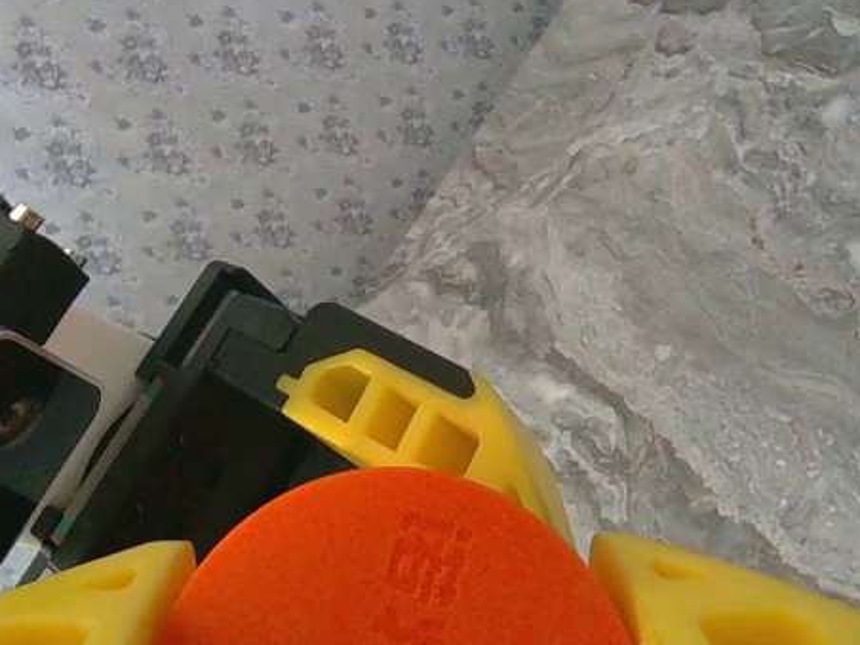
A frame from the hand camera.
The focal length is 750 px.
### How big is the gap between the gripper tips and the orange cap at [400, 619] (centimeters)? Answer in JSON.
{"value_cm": 2.2}

